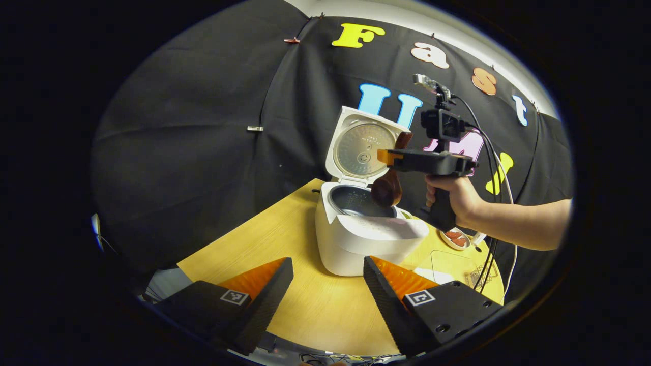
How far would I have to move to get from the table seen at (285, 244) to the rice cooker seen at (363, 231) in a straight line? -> 24cm
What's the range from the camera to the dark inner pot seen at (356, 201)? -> 54cm
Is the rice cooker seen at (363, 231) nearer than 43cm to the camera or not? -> yes
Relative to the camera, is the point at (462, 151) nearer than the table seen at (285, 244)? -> no
